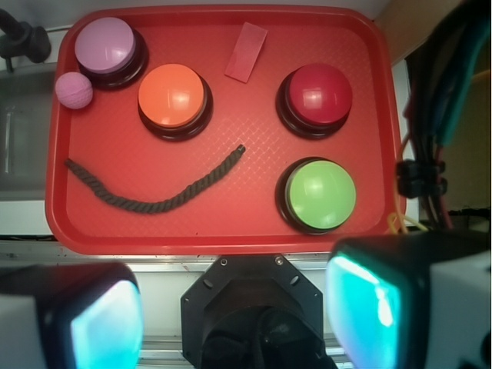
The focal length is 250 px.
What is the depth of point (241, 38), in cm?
29.4
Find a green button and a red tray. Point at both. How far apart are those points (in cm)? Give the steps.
Green button: pixel (320, 191), depth ≈ 26.0 cm
Red tray: pixel (234, 218), depth ≈ 28.8 cm
Difference across the image ≈ 9.3 cm
Depth difference = 28.8 - 26.0 = 2.8 cm
Total distance = √(difference across the image² + depth difference²) = √(9.3² + 2.8²) = 9.7 cm
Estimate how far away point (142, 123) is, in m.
0.292
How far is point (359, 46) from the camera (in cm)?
30.8
